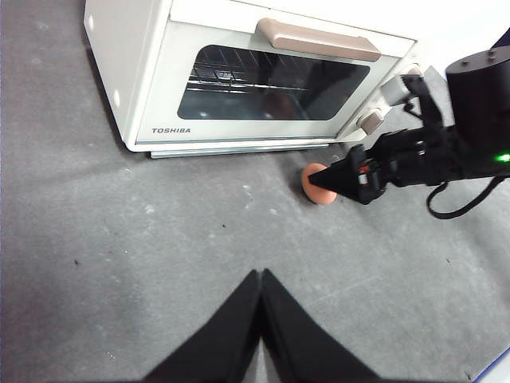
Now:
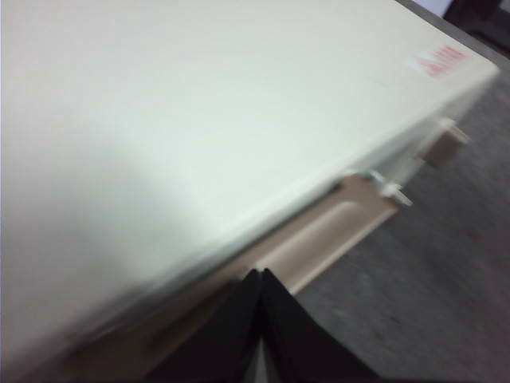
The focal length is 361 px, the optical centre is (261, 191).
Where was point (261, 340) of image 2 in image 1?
on the gripper
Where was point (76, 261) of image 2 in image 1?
out of view
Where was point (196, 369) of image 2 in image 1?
on the gripper
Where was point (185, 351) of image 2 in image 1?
on the gripper
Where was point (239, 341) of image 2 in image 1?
on the gripper
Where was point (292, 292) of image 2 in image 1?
on the gripper
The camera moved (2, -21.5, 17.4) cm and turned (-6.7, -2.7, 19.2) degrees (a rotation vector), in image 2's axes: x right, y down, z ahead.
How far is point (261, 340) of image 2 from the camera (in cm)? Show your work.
Match in image 1: it moves with the camera, so can't triangulate
Depth ≈ 11.1 cm
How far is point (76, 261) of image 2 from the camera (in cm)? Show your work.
Match in image 1: out of view, so can't triangulate
Depth ≈ 11.0 cm
